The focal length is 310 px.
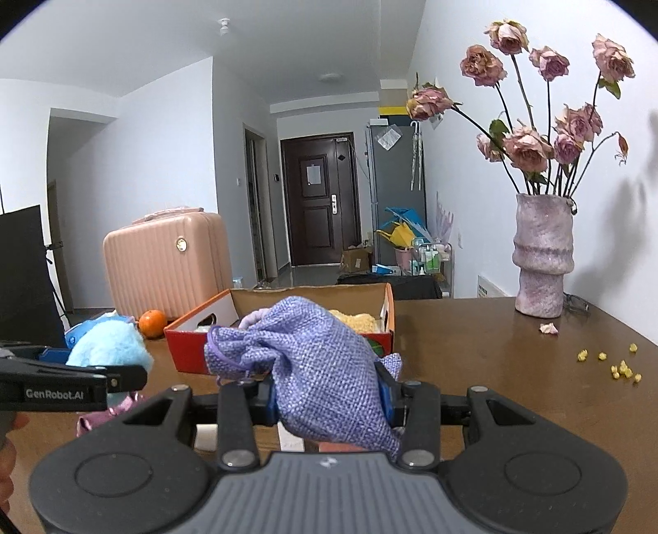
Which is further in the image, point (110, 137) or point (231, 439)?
point (110, 137)

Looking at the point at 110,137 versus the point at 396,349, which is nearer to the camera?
the point at 396,349

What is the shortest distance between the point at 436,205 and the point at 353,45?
6.350 ft

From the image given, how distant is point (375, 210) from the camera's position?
2980 mm

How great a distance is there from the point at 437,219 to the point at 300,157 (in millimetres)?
2958

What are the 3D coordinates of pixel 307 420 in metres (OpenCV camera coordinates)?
(-0.007, 0.041, 0.095)

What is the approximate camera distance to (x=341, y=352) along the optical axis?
0.108 metres

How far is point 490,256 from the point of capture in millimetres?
1298

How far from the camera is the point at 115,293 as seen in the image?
2.023 feet

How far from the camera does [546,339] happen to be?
0.418 metres

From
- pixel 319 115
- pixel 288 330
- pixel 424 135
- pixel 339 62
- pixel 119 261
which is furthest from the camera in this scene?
pixel 319 115

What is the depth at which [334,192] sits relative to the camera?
4.635 m

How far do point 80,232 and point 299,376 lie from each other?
4.406 metres

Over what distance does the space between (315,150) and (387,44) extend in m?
2.419

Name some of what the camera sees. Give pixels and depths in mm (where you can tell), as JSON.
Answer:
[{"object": "yellow crumbs", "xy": [623, 367]}, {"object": "petal", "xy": [549, 327], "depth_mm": 432}, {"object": "purple pouch", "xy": [313, 370], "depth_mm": 102}, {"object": "plush", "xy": [109, 343], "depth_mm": 181}, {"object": "table", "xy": [494, 370], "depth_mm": 364}]

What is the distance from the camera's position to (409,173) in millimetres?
2810

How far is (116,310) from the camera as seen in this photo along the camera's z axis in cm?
63.4

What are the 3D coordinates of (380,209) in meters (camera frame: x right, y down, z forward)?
(0.503, -0.871, 2.959)
